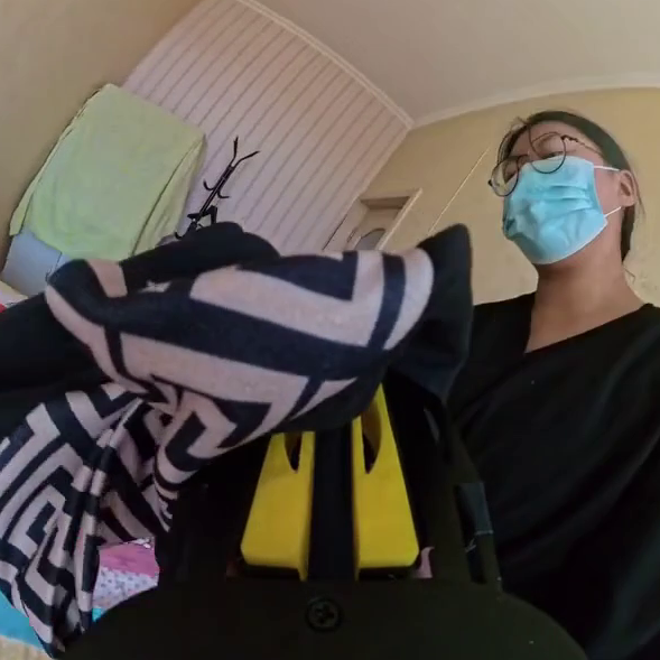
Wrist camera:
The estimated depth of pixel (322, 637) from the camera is 0.036 m.
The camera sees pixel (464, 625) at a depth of 0.036 m.
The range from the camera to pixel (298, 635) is 0.036 m.
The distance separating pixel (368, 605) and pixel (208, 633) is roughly 0.029 m.
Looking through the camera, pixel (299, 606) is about 0.041 m away.
